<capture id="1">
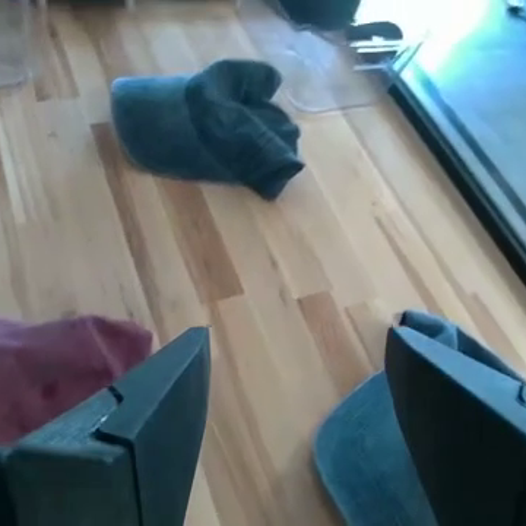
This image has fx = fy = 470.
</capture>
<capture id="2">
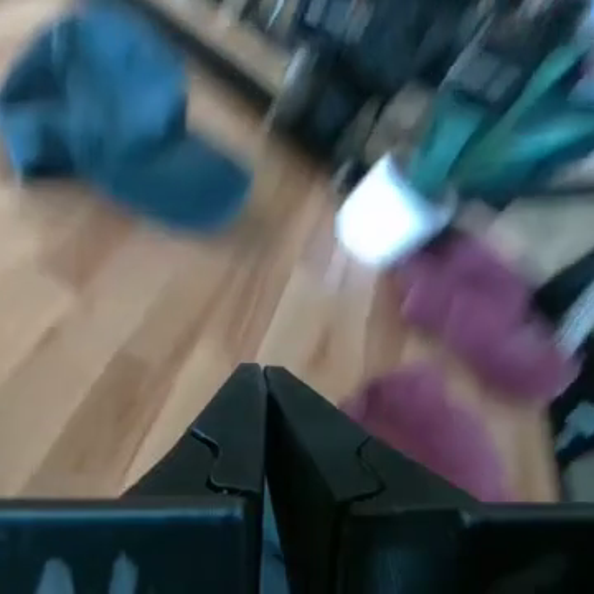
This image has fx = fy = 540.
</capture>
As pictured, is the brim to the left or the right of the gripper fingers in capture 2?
left
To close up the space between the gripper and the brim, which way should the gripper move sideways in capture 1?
right
